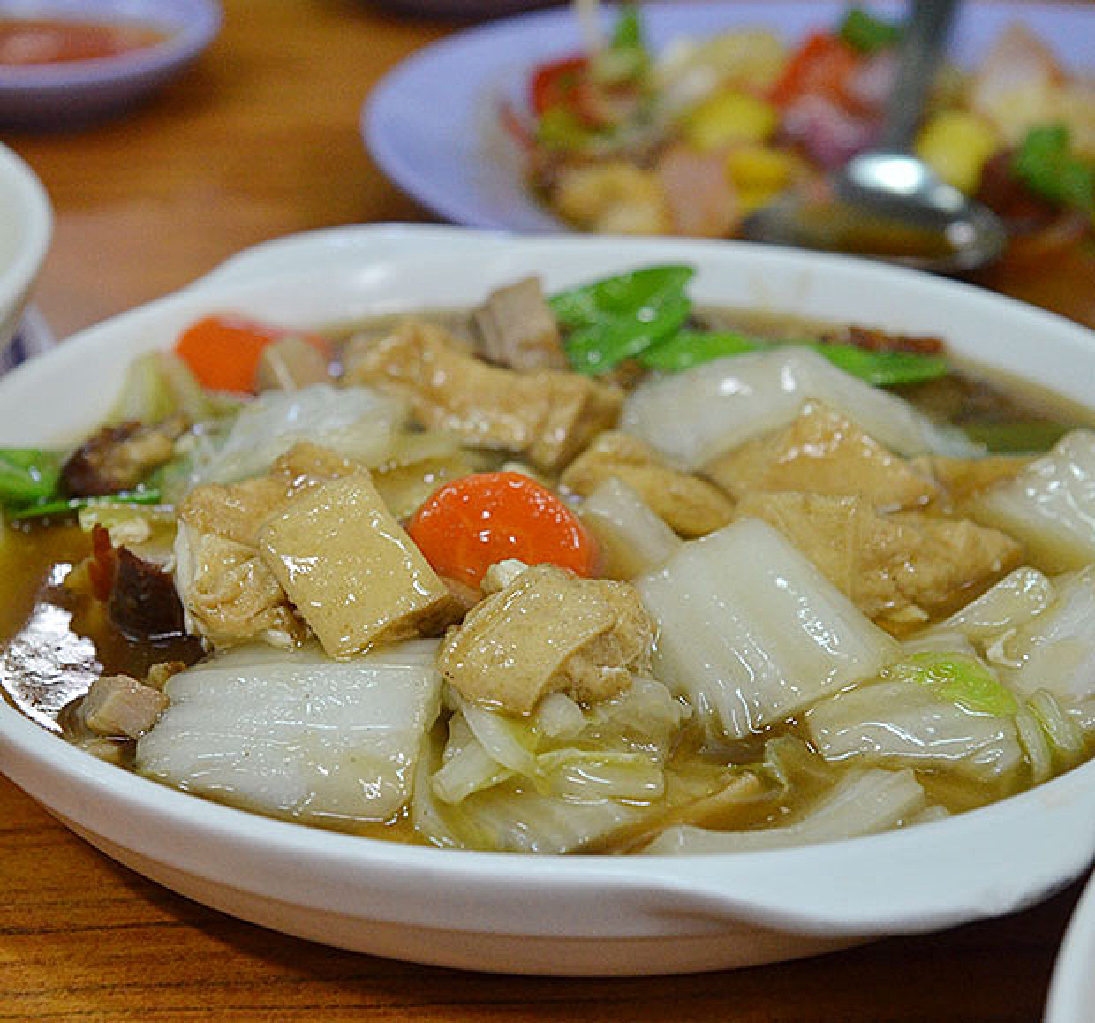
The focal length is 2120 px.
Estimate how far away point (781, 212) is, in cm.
55.5
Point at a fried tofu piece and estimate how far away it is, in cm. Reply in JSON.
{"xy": [889, 552], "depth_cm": 35.4}
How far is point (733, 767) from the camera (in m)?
0.323
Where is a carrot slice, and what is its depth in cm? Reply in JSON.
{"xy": [498, 527], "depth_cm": 34.8}
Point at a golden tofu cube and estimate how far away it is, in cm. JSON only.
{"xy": [352, 568], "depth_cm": 32.7}
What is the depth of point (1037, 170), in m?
0.567
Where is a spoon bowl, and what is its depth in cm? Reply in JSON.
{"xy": [887, 218], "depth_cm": 56.0}
